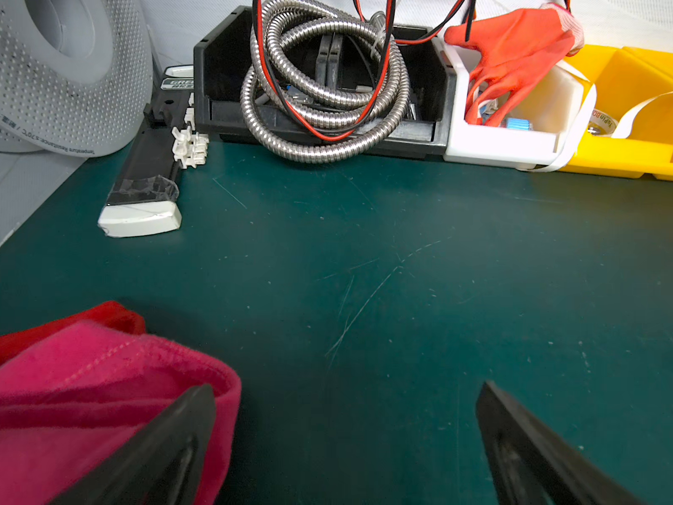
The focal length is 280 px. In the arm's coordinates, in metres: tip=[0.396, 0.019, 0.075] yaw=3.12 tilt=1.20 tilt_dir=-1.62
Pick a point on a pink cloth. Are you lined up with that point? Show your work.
Pink cloth: pixel (88, 383)
Spot straight below the gripper: (337, 443)
Gap right in the picture ≈ -0.106 m
Gap up in the picture ≈ 0.012 m
Picture right, in the arm's axes = (cos(yaw), sin(yaw)) = (cos(3.12), sin(3.12)) = (-1.000, 0.022)
Picture up, in the arm's axes = (-sin(yaw), cos(yaw)) = (-0.022, -1.000)
Move = gap right · picture right + gap up · picture up = -0.106 · (-1.000, 0.022) + 0.012 · (-0.022, -1.000) = (0.106, -0.014) m
New position = tip + move = (0.396, 0.019) + (0.106, -0.014) = (0.502, 0.005) m
Length of the move = √(0.106² + (-0.014)²) = 0.107 m
Lined up (within 0.02 m)? 0.107 ≥ 0.02, so no
